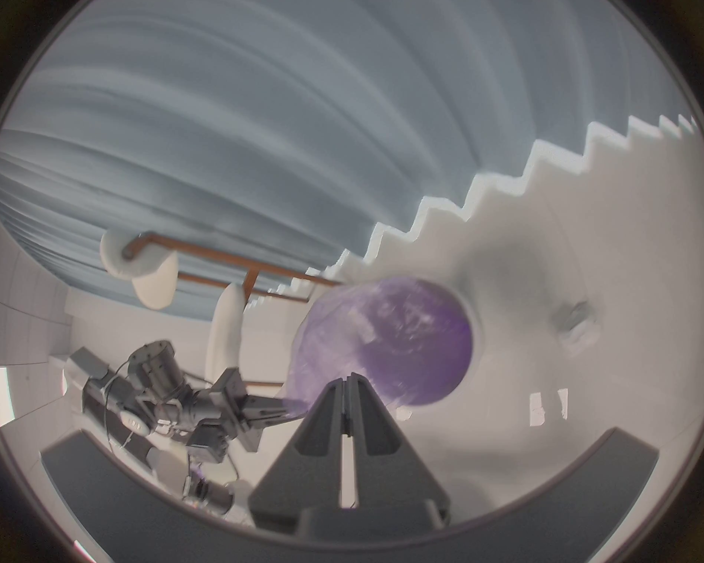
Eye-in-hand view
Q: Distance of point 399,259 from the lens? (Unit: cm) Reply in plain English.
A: Point 399,259 is at a depth of 62.5 cm.
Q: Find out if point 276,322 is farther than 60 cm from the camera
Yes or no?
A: yes
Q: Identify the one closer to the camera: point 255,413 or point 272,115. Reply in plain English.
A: For point 255,413 versus point 272,115, closer to the camera is point 255,413.
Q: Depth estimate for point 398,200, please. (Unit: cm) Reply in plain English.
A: Looking through the camera, point 398,200 is about 51.7 cm away.
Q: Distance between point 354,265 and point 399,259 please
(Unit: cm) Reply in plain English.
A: A straight line from point 354,265 to point 399,259 would be 21.5 cm long.
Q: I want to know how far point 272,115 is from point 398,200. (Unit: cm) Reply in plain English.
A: The actual distance between point 272,115 and point 398,200 is close to 38.1 cm.
